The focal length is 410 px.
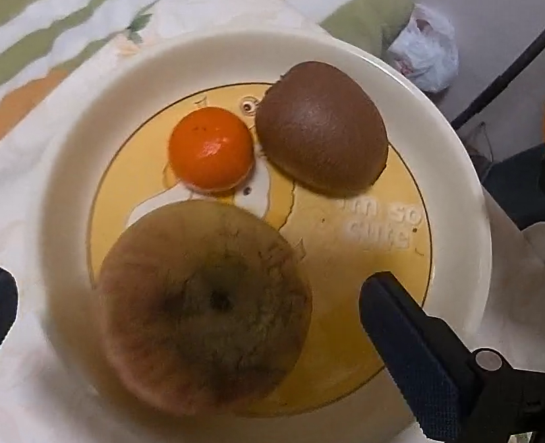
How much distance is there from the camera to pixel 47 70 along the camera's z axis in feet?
1.212

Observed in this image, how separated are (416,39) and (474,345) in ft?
1.927

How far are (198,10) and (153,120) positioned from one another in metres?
0.089

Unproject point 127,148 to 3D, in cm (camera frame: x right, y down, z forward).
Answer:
(-6.9, -3.4, 18.2)

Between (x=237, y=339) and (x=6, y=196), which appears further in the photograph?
(x=6, y=196)

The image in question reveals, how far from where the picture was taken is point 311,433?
14.5 centimetres

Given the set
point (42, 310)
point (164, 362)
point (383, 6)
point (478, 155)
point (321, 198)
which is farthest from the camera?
point (478, 155)

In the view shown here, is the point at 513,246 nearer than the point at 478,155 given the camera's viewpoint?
Yes

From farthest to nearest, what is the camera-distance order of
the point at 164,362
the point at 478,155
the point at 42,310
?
the point at 478,155, the point at 42,310, the point at 164,362

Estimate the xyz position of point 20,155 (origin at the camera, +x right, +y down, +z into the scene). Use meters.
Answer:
(-0.139, -0.033, 0.192)

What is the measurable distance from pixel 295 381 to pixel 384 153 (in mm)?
106

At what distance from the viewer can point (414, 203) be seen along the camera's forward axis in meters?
0.199

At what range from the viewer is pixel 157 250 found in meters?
0.112

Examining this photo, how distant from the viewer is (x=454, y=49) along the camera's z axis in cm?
61.7

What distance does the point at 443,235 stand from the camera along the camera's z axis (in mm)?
188

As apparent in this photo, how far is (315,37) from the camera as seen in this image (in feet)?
0.622

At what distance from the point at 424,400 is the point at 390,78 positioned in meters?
0.157

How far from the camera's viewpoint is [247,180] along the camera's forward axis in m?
0.190

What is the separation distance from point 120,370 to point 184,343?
24 mm

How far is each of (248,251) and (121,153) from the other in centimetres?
9.6

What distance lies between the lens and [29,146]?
0.195 m

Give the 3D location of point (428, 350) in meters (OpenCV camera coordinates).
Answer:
(0.036, 0.029, 0.084)

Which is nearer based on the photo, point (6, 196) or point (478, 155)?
point (6, 196)
